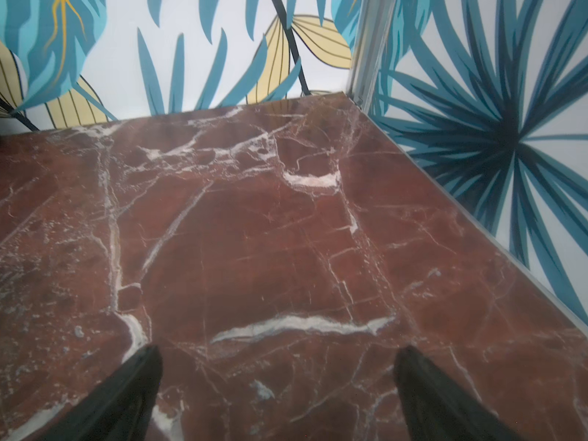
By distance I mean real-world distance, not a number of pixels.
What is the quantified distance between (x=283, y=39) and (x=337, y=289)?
1.212 ft

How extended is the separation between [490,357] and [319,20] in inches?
17.29

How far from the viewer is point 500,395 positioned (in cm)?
16.4

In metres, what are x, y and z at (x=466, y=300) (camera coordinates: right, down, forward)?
(0.132, 0.057, 0.202)

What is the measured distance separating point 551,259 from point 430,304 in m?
0.16

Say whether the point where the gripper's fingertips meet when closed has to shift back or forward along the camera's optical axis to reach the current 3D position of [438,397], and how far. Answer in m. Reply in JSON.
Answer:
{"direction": "back", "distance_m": 0.020}

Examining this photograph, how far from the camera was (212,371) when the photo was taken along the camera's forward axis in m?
0.16

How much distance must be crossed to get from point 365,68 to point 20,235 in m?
0.51

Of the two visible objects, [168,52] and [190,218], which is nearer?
[190,218]

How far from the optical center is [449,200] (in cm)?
27.3

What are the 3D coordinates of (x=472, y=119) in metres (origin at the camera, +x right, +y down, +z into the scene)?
(0.207, -0.111, 0.305)

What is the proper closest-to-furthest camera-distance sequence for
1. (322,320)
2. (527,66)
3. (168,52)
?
(322,320) → (527,66) → (168,52)

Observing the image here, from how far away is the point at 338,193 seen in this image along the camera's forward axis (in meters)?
0.27

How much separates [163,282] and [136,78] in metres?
0.32

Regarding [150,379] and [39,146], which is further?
[39,146]

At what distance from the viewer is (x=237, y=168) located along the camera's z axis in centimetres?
28.9

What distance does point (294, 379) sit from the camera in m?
0.16

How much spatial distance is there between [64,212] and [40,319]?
0.11m

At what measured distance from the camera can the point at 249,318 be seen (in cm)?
18.1

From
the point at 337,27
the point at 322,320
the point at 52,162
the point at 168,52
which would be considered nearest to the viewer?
the point at 322,320

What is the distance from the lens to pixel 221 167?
0.29 meters

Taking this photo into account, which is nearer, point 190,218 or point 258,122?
point 190,218

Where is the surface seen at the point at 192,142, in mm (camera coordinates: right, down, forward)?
(-135, -97, 317)

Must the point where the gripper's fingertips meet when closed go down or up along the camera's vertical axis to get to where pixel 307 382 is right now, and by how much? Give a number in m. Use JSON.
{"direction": "down", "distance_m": 0.046}

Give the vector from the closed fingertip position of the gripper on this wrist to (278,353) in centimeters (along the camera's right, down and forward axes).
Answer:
(-0.5, 3.4, 7.3)

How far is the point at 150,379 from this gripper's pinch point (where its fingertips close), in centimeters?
4.7

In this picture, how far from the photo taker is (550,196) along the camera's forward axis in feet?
0.83
